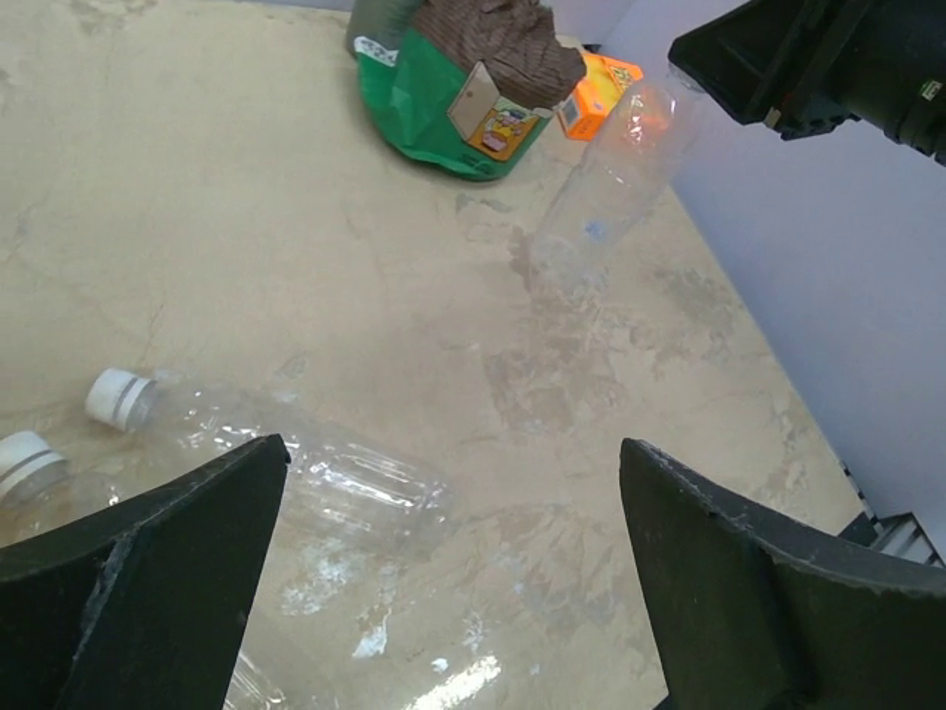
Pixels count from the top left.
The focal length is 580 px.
<question>Suppose this photo were printed on window glass so it reads correctly from indoors. Seen from outdoors, is the bottle @ (636, 154) to the right or left of the white cap @ (24, 451)?</question>
<answer>Left</answer>
<question>Would you need to add to the white cap @ (24, 451)'s x-coordinate to reach the centre's x?</question>
<answer>Yes</answer>
